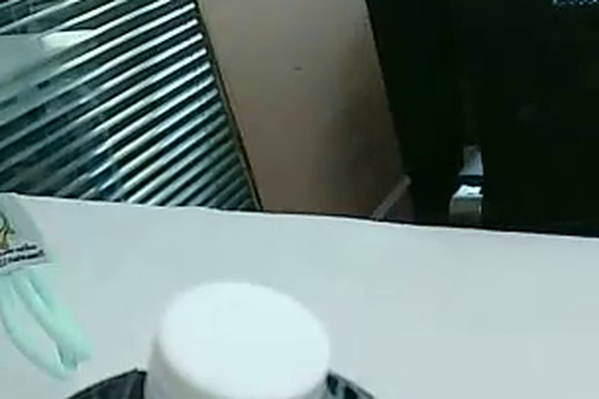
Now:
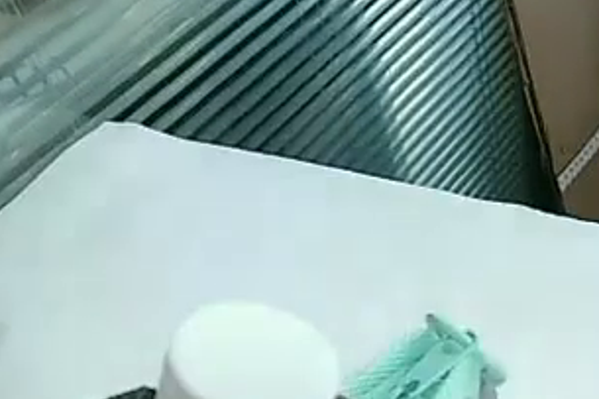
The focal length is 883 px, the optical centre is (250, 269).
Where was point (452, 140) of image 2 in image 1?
hidden
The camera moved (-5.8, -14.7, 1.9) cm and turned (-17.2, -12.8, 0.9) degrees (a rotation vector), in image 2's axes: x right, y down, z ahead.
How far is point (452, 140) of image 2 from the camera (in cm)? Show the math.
In image 1: hidden, so can't triangulate
Depth by eye ≈ 116.9 cm
